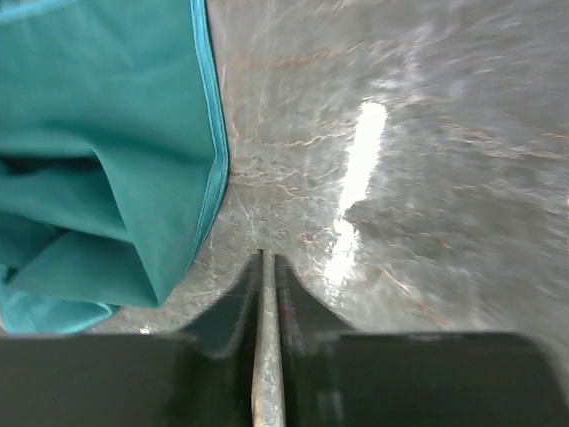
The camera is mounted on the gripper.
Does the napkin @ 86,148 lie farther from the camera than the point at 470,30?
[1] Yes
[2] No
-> [1]
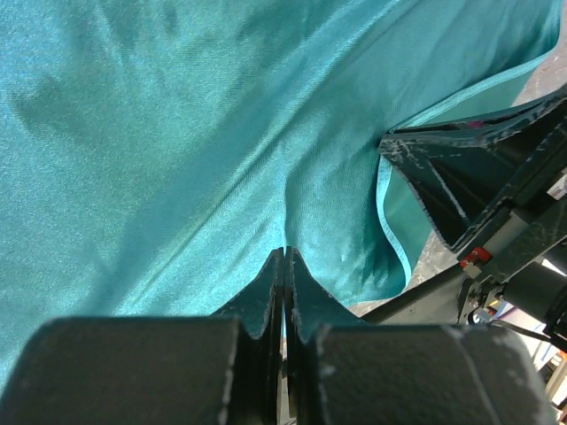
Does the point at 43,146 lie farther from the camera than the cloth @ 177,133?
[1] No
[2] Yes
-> [1]
